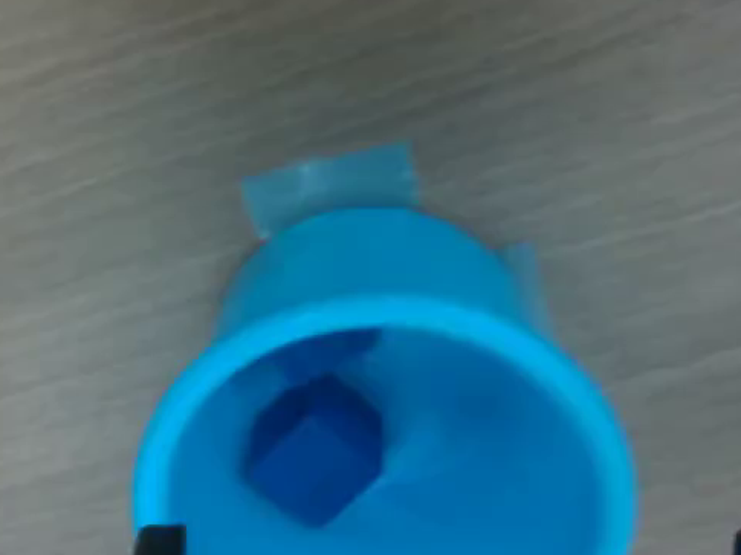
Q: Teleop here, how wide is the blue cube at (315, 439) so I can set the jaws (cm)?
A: 3.7 cm
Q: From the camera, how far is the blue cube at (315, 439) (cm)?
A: 23.9 cm or so.
